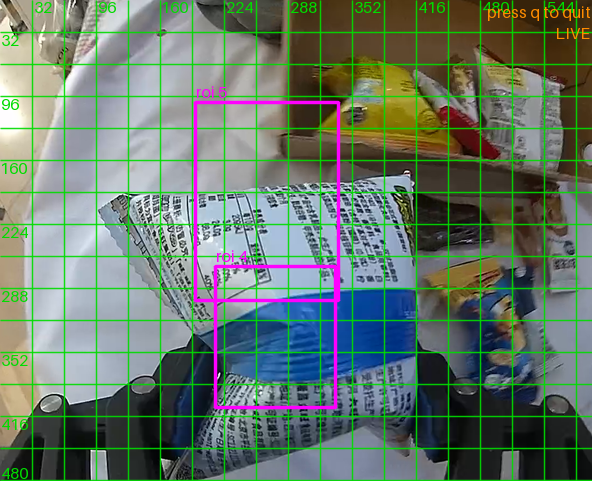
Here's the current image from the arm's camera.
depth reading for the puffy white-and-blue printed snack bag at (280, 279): 7 cm
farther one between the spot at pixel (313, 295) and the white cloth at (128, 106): The white cloth at (128, 106)
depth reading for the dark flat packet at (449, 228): 22 cm
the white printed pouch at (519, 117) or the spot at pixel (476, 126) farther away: The white printed pouch at (519, 117)
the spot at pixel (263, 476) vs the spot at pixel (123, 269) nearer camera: The spot at pixel (263, 476)
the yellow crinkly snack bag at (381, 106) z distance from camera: 18 cm
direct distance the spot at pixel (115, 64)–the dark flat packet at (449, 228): 33 cm
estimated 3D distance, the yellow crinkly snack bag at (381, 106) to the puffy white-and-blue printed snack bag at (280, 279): 15 cm
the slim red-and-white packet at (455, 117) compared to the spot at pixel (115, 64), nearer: The slim red-and-white packet at (455, 117)
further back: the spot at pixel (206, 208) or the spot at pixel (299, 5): The spot at pixel (299, 5)
